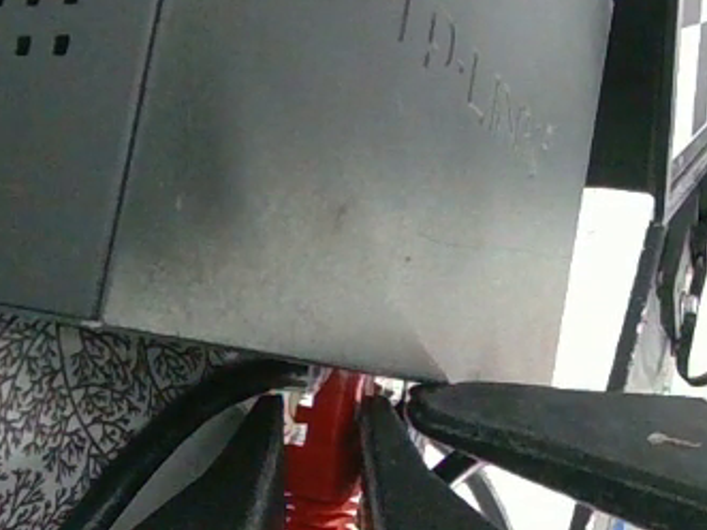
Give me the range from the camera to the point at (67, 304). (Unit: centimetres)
About 7.9 centimetres.
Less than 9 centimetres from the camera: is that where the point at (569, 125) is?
no
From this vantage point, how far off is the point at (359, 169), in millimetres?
116 millimetres, roughly.
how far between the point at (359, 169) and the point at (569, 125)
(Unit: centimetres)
9.9 centimetres or so.
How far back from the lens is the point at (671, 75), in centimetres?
It's 24.5 centimetres away.
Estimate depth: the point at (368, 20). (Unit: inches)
4.4 inches.
